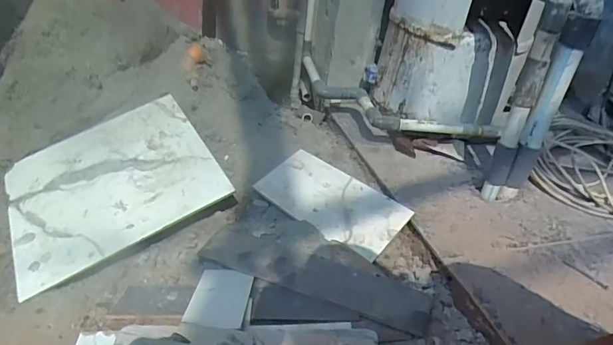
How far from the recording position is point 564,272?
78.5 cm

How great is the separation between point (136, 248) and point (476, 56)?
2.687 feet

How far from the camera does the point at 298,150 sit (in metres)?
1.034

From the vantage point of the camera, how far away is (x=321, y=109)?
1.375m

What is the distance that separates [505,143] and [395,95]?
33.0 centimetres

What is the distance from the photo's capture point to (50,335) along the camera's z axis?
2.328ft

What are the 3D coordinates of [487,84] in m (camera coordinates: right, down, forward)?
(0.416, -0.202, 1.055)

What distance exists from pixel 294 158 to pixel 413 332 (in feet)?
1.533

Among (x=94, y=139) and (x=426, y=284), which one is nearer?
(x=426, y=284)

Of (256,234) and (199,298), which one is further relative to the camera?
(256,234)

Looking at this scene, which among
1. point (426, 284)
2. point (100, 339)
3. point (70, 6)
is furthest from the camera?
point (70, 6)

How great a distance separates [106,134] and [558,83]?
965 millimetres

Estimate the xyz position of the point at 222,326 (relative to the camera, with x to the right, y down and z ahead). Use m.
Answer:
(-0.121, 0.221, 0.657)

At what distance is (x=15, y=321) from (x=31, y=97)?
2.034 ft

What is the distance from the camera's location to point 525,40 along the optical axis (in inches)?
40.24

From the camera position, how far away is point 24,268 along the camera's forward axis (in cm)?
82.7

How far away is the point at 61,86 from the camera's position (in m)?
1.151

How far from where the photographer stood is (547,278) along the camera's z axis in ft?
2.534

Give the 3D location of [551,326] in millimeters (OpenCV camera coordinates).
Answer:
(366, 230, 684)

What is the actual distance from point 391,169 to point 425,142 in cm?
12.5

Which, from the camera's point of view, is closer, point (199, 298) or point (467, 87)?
point (199, 298)

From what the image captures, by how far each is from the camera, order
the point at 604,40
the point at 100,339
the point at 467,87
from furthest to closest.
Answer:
the point at 604,40 > the point at 467,87 > the point at 100,339

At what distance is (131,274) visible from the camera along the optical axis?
2.614 ft
